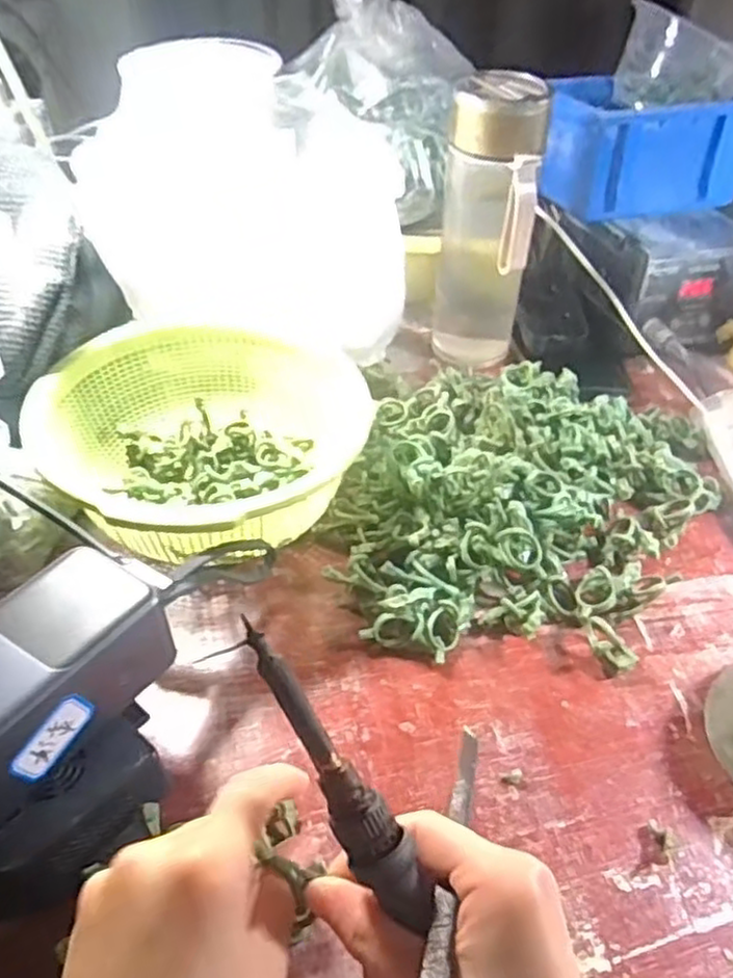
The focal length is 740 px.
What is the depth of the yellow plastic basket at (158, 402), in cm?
46.0
